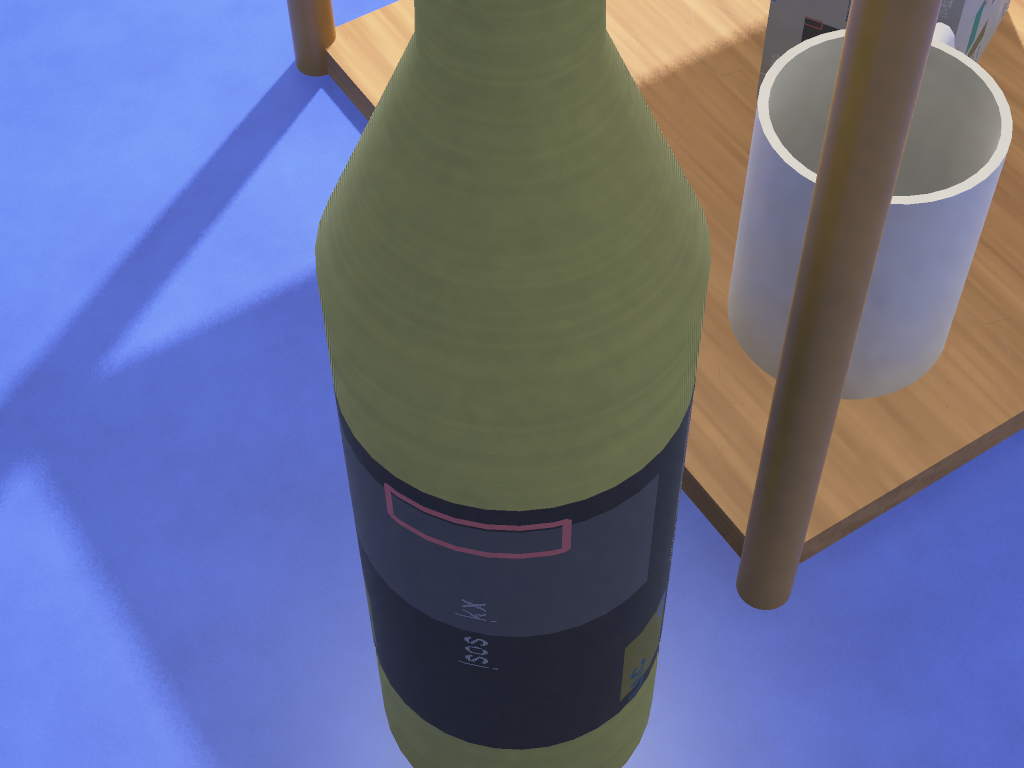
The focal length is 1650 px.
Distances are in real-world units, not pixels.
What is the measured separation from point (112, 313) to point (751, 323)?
0.690ft

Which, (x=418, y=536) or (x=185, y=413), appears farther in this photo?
(x=185, y=413)

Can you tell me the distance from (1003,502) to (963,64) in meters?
0.13

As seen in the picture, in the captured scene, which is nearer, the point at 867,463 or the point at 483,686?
the point at 483,686

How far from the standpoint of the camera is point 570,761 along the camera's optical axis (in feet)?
1.39

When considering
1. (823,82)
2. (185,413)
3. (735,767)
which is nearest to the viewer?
(735,767)

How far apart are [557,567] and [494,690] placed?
56 mm

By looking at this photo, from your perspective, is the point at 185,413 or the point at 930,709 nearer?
the point at 930,709

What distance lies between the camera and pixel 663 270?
0.30m

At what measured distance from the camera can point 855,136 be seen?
32.8cm

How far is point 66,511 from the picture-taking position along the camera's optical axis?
0.50 metres

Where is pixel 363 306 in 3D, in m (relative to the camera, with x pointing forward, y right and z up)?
(0.298, -0.027, 0.014)

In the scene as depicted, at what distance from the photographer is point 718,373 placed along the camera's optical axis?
51.6 cm

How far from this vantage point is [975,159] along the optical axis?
48.3 centimetres

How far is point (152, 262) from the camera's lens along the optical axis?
562 mm

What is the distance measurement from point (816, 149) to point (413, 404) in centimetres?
25.3

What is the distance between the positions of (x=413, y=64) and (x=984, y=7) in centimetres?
34.2

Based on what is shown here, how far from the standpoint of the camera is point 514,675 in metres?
0.38

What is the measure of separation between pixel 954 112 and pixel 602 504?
21.9 centimetres

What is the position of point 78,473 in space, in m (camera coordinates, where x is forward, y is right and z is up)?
(0.510, -0.134, -0.028)

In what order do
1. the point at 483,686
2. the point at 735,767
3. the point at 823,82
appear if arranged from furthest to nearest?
1. the point at 823,82
2. the point at 735,767
3. the point at 483,686

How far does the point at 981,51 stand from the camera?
597 mm

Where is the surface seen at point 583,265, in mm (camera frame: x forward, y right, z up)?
(284, 12, 20)
